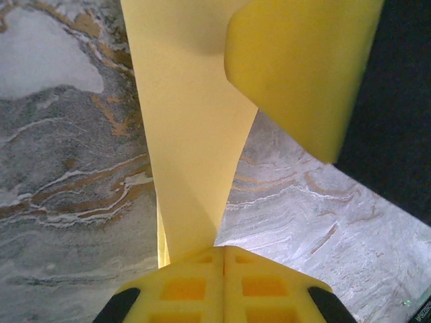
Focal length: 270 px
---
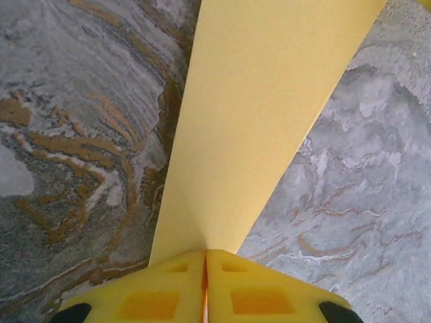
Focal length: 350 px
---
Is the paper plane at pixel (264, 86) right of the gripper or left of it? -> Right.
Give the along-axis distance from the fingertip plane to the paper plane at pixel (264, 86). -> Roughly 0.7 inches.
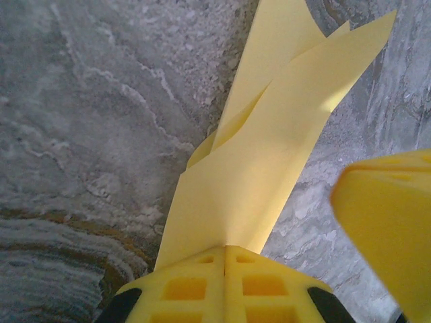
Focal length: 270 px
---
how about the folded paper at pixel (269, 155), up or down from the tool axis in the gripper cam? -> Up.
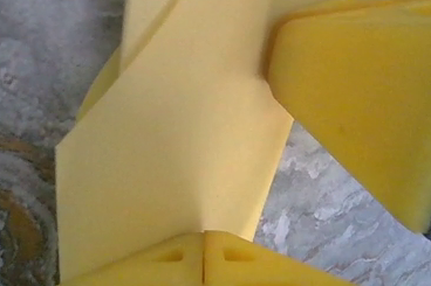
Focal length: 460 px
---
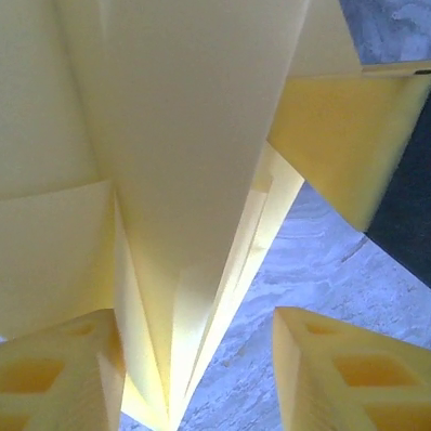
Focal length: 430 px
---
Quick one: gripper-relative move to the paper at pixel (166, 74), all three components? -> 0.2 inches to the left, then 2.1 inches up, then 0.5 inches forward.
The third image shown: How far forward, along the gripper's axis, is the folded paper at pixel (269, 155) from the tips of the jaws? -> Roughly 0.6 inches.
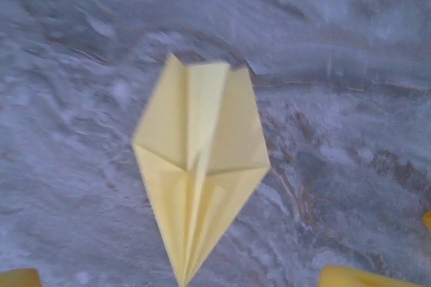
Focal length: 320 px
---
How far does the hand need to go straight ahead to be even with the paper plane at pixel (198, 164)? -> Roughly 7.0 inches.
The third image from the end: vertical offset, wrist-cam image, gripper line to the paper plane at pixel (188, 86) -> 1.5 inches up.
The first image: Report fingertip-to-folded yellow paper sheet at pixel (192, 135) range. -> Roughly 1.8 inches.
